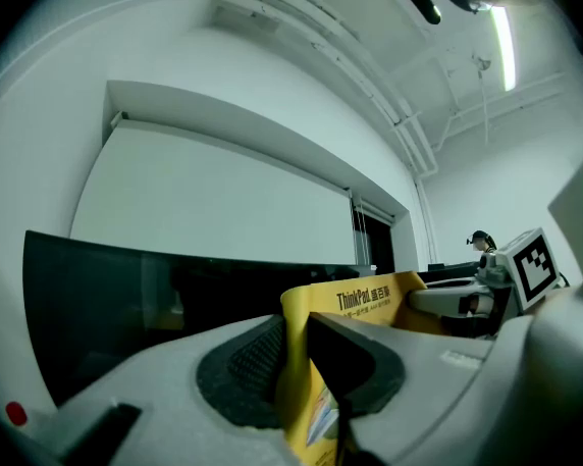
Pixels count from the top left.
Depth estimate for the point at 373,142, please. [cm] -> 126.2
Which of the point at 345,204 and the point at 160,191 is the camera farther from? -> point at 345,204
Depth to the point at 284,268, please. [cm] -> 20.9
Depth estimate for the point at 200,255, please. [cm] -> 43.6
